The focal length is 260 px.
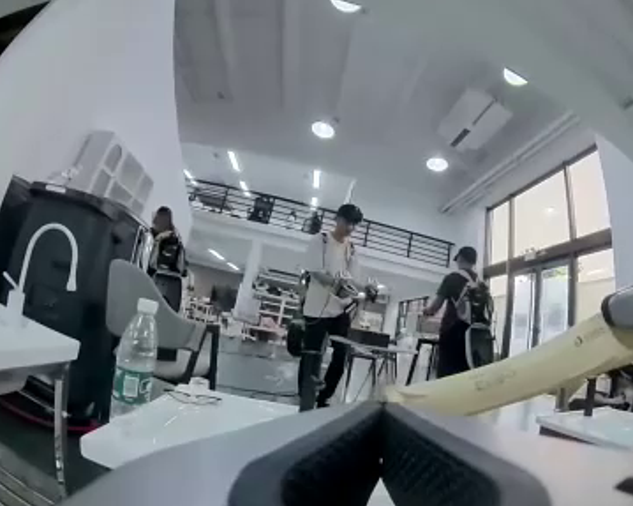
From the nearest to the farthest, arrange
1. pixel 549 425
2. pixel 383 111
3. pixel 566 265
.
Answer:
pixel 549 425, pixel 566 265, pixel 383 111

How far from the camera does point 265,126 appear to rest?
6.714 metres

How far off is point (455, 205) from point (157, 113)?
22.176 ft

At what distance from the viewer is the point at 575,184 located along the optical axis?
3.519 m

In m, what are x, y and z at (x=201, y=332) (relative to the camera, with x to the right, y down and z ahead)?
(-0.446, 0.293, 0.992)

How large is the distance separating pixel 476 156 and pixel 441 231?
238.7 cm

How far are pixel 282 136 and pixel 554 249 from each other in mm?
6745

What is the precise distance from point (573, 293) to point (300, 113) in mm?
6944

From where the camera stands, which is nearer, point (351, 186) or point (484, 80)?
point (484, 80)

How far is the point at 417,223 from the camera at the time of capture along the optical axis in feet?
23.296

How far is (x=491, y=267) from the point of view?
5612 millimetres

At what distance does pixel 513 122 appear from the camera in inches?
171.33

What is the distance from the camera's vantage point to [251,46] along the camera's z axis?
512.6 cm

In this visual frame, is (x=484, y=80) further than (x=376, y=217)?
No

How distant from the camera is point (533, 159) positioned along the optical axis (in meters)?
4.322

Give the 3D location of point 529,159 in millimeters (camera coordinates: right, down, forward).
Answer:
(4330, -2117, 4344)

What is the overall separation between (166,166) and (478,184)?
6296 mm

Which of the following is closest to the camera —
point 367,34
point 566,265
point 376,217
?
point 566,265

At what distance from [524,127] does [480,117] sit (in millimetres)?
1022

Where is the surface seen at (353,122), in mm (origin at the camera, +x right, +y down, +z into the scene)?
(782, -3133, 6080)

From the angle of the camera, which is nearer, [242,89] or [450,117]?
[450,117]

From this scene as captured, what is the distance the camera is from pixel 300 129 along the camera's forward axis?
259.31 inches

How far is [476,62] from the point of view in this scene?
380.1cm
